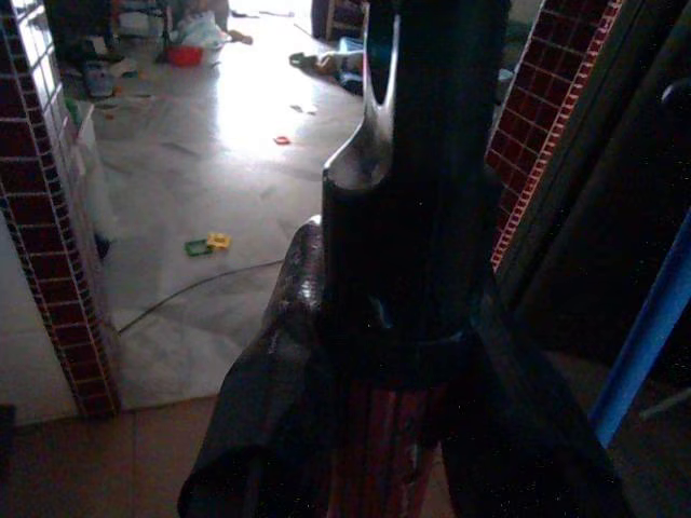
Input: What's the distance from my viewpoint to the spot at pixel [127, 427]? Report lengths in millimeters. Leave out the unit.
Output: 845
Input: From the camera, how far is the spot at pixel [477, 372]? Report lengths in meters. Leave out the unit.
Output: 0.064
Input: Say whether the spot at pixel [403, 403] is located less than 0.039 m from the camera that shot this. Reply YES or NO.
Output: NO
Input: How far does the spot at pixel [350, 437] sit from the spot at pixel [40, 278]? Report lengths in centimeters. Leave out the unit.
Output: 71.8
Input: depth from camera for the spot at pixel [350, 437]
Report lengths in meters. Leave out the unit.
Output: 0.078
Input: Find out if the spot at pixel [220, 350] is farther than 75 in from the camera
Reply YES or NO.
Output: NO
